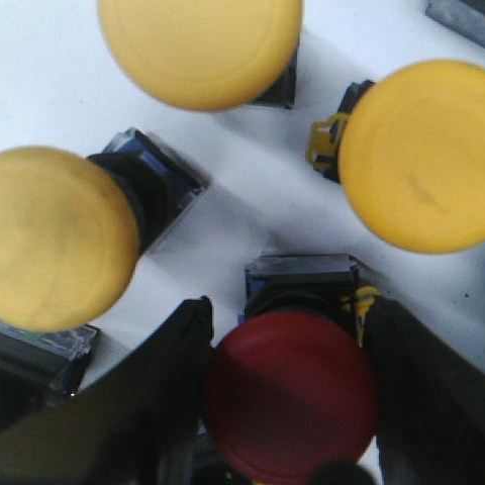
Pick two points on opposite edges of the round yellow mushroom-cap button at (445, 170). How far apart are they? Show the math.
Actual size ~ 3.7 cm
Edge pixels: (397, 73), (481, 242)
Size in the image = sqrt((481 - 397)**2 + (242 - 73)**2) = 189 px
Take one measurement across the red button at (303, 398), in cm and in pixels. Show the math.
Actual size ~ 3.7 cm
Edge pixels: (203, 398), (376, 398)
Size in the image = 376 - 203 = 173 px
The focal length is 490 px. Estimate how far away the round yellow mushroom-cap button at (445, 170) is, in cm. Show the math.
Depth = focal length * actual size / size in the image = 490 * 3.7 / 189 = 9.6 cm
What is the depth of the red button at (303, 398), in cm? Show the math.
Depth = focal length * actual size / size in the image = 490 * 3.7 / 173 = 10.5 cm
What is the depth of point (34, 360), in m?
0.151
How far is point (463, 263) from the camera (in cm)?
17.5
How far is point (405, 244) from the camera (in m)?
0.100
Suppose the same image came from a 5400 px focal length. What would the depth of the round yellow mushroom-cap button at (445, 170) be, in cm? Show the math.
Depth = focal length * actual size / size in the image = 5400 * 3.7 / 189 = 105.7 cm
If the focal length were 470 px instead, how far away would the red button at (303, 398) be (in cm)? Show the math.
Depth = focal length * actual size / size in the image = 470 * 3.7 / 173 = 10.1 cm
